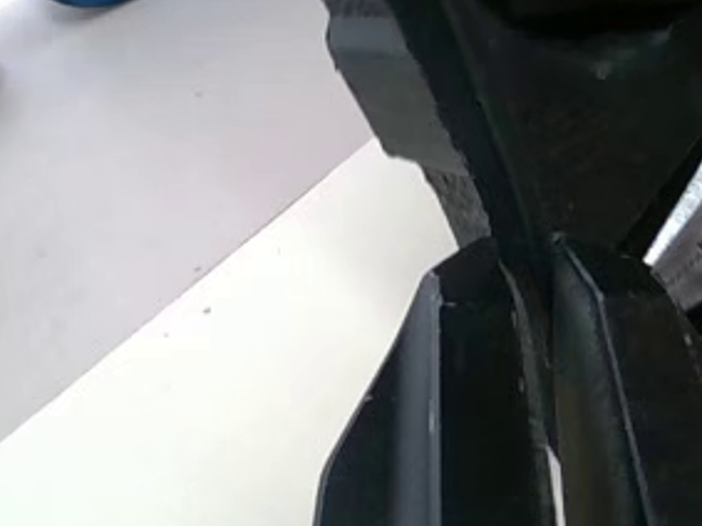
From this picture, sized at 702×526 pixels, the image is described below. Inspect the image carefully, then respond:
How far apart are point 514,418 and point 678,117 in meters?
0.060

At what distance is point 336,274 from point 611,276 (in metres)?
0.155

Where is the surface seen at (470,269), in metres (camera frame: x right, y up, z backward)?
(0.011, -0.001, -0.089)

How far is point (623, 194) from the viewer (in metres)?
0.114

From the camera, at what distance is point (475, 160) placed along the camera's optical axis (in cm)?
8.9

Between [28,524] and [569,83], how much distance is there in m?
0.175

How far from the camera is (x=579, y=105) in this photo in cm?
10.4

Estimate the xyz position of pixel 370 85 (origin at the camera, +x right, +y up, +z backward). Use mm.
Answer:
(2, 18, -100)

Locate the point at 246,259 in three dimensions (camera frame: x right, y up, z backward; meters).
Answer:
(-0.027, 0.001, -0.263)

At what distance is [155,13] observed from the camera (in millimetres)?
469

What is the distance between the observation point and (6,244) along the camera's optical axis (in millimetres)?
345

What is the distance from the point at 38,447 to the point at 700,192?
18.3 cm

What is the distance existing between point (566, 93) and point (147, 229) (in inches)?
8.67

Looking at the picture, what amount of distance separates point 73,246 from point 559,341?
0.254m

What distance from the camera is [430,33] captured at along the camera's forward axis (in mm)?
82

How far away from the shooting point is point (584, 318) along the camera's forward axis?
79 mm

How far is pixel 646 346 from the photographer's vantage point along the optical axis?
7.3 cm

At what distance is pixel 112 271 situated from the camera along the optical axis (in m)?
0.296
